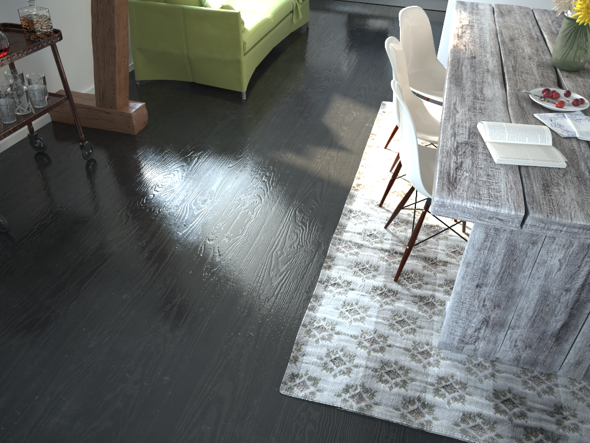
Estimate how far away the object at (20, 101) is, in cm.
249.6
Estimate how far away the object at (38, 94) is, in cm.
257.3
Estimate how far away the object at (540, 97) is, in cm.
187.0
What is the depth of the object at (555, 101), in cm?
187.1
